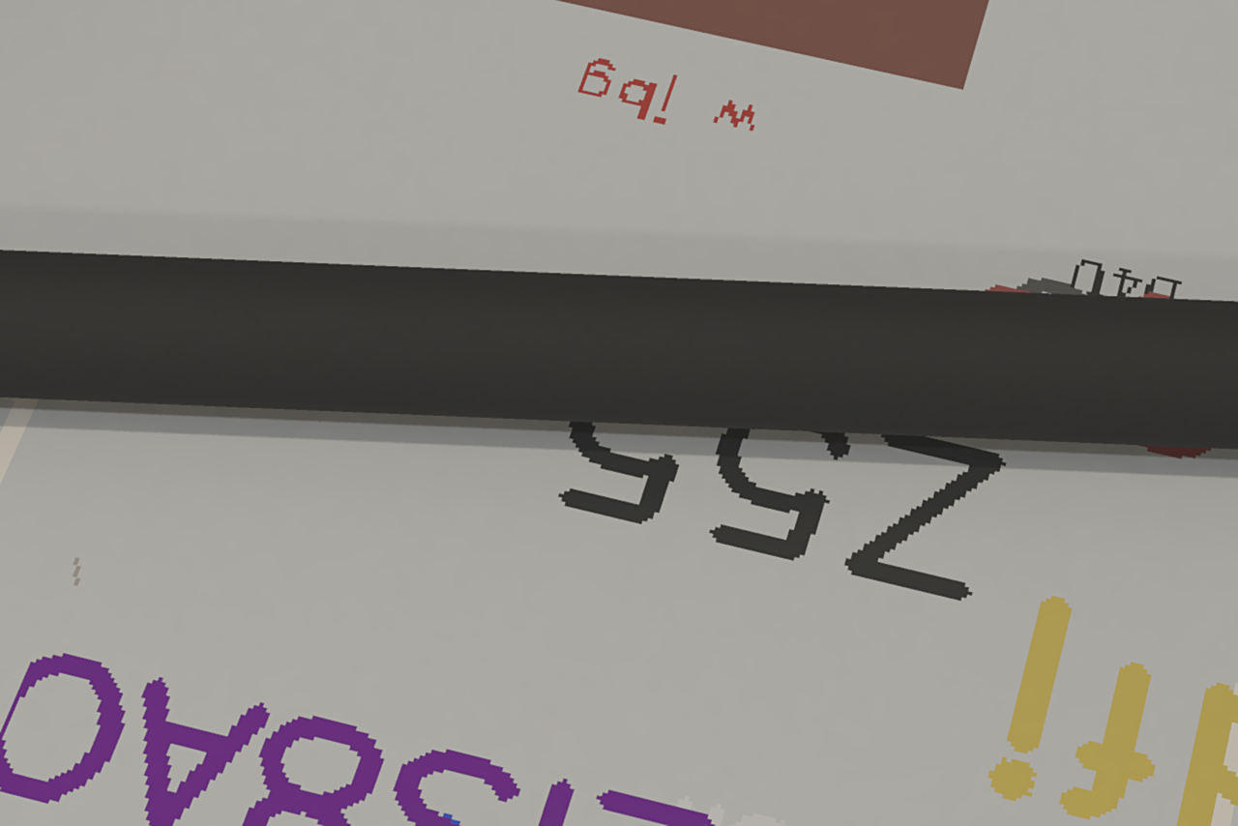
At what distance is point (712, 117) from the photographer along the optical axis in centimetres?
65.7

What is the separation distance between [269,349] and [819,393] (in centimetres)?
9.0

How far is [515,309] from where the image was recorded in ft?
1.969

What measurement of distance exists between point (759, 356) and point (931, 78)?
0.089 metres

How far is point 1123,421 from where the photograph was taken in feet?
1.974

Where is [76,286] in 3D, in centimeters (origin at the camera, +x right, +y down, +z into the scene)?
(-8.9, -2.1, 60.1)

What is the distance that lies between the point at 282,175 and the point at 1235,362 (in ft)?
0.561

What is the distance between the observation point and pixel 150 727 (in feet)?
1.913

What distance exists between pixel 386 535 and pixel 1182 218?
15.4 cm

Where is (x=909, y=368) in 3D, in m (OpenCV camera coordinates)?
(0.047, -0.007, 0.598)

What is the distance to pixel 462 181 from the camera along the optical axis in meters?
0.648

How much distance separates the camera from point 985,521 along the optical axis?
0.608m

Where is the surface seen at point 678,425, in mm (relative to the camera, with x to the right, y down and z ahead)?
(10, 2, 609)

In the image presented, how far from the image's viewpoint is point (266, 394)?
604 mm

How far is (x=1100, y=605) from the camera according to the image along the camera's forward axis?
59.9 centimetres

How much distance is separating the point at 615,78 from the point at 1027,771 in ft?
0.514

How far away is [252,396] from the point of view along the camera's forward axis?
1.984 ft

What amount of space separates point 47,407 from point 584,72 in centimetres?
11.7
